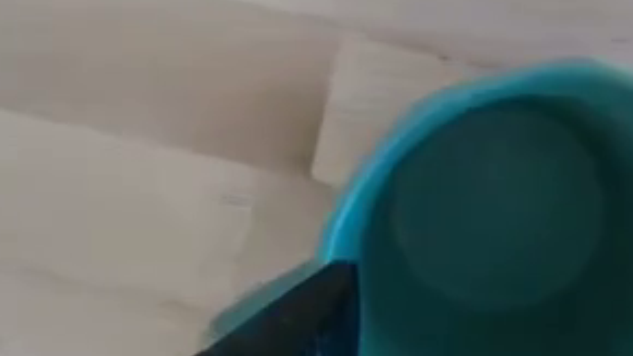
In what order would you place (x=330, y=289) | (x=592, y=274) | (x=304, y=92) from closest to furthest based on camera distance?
(x=330, y=289) → (x=592, y=274) → (x=304, y=92)

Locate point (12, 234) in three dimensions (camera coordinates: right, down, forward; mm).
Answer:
(-92, 17, 236)

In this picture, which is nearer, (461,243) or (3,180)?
(461,243)

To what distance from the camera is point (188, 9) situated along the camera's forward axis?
8.57 inches

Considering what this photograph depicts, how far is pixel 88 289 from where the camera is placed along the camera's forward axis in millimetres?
237

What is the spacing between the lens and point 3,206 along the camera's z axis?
0.772 feet

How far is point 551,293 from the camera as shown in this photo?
20.2cm

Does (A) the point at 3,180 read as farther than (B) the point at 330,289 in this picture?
Yes

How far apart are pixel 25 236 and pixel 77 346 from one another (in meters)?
0.038

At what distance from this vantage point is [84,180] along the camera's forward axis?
23.1cm

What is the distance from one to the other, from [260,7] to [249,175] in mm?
51

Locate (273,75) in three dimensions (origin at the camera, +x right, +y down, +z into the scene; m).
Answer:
(-0.012, -0.031, 0.218)

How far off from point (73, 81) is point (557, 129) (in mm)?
144

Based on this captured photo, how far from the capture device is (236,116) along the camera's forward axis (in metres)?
0.221

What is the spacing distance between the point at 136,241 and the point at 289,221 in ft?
0.157

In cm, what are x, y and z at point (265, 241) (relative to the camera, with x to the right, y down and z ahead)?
(-1.5, 2.0, 22.7)

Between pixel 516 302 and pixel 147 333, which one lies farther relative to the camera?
pixel 147 333

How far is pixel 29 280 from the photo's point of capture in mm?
238

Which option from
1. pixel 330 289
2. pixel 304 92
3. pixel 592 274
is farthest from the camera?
pixel 304 92

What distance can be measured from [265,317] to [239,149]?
5.60 inches

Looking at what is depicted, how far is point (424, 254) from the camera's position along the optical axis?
206 mm

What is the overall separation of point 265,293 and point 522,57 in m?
0.109

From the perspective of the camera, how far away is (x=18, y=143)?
9.09 inches
